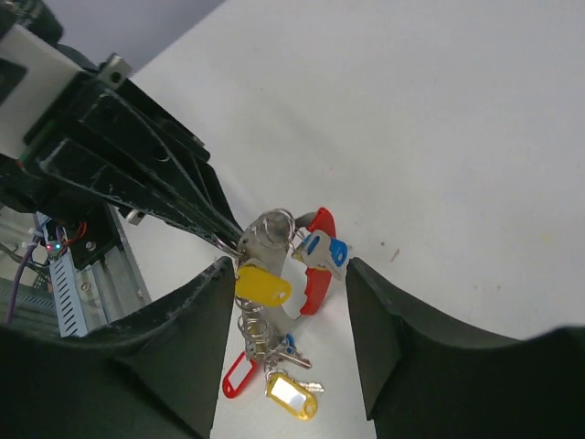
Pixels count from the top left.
<question>In the image, to move the yellow tag @ (259,285) to the yellow-tagged key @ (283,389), is the direction down or up?
a. down
b. up</question>
<answer>a</answer>
<question>Is the yellow-tagged key wider than 0.39in across?
a. Yes
b. No</question>
<answer>a</answer>
<question>Relative to the red tag @ (244,368), is the yellow tag @ (259,285) closer to or farther from the camera?
a. closer
b. farther</question>
<answer>a</answer>
<question>In the displayed image, does the red tag @ (244,368) lie down or up relative to the yellow tag @ (259,285)?
a. down
b. up</question>
<answer>a</answer>
